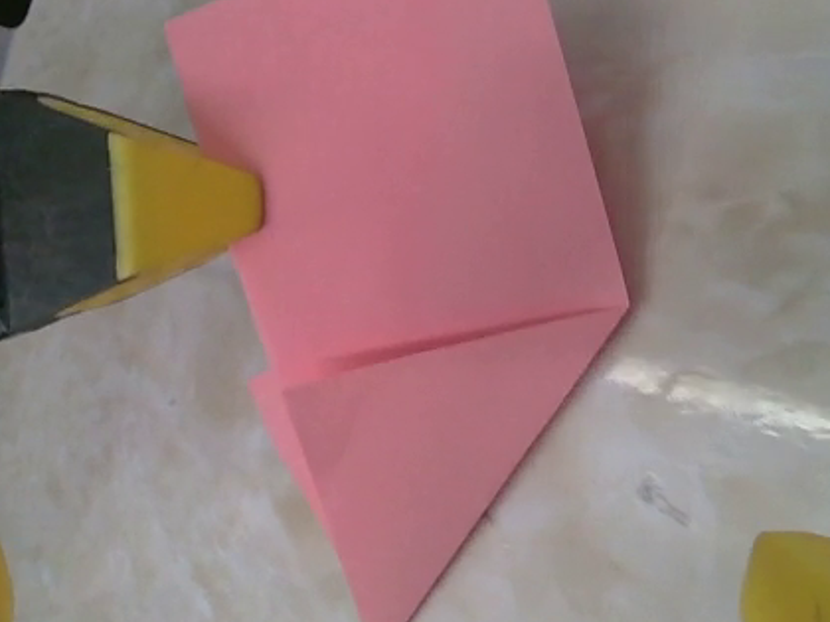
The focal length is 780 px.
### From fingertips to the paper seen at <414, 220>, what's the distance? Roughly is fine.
0.11 metres.

